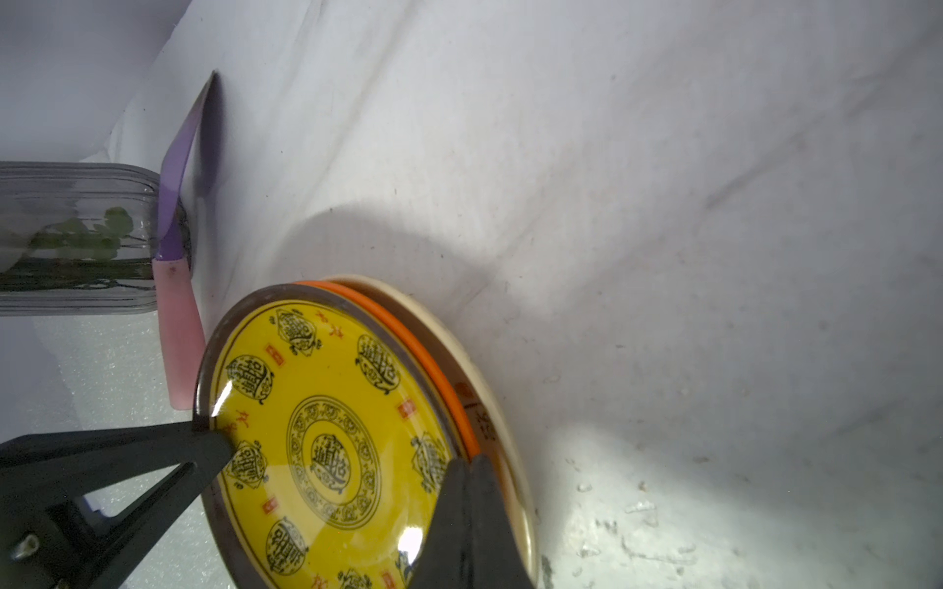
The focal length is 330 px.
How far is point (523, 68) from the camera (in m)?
0.102
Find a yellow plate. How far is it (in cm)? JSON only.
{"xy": [326, 448], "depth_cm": 14.4}
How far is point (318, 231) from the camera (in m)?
0.166
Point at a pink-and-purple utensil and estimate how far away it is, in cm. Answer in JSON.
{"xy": [177, 326], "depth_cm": 22.4}
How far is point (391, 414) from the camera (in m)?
0.120
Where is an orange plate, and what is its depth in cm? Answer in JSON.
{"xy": [433, 369], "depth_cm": 10.3}
